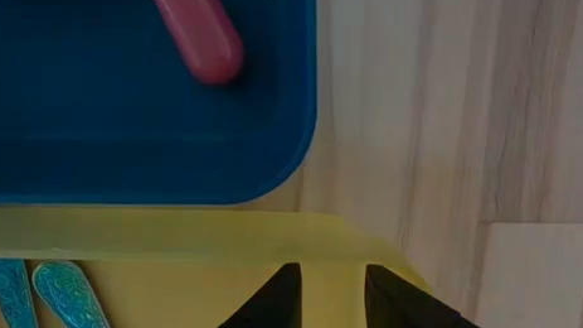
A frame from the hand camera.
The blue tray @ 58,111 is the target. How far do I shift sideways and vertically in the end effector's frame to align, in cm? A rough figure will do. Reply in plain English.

Aligning the claw with the blue tray @ 58,111 in the end effector's frame takes 10 centimeters left and 4 centimeters up.

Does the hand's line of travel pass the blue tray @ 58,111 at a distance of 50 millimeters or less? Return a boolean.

False

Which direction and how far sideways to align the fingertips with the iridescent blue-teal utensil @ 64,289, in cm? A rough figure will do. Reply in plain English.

Relative to the jaws, the side-to-side position of the iridescent blue-teal utensil @ 64,289 is 10 centimeters left.

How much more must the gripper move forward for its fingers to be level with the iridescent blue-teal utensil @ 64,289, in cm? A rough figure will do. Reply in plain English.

In the pointing direction, the distance still to close between the jaws and the iridescent blue-teal utensil @ 64,289 is 4 centimeters.

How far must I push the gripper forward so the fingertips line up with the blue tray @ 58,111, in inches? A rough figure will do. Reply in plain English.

The fingertips would come level with the blue tray @ 58,111 after a forward move of 2 inches.

